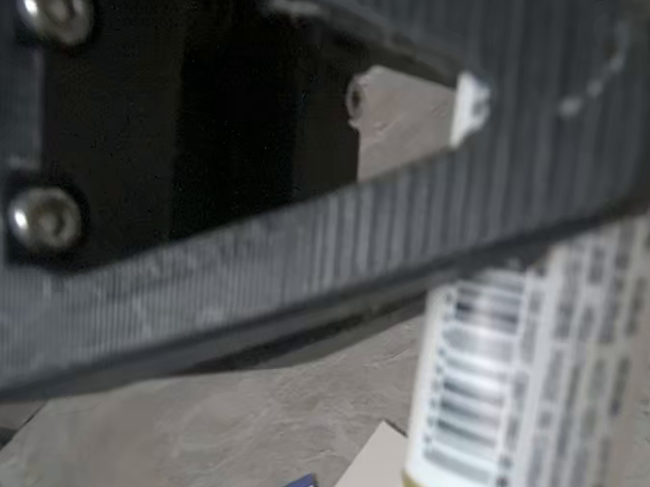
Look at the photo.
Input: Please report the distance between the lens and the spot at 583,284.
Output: about 5.9 centimeters
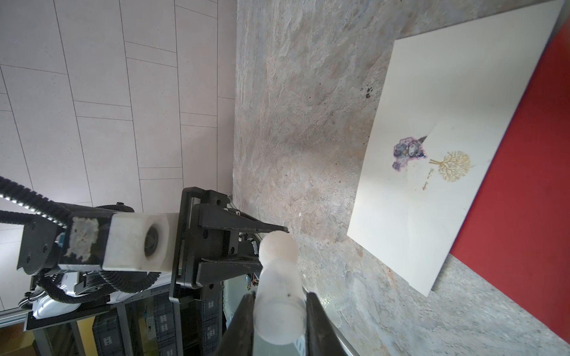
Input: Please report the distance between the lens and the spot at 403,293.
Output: about 22.3 centimeters
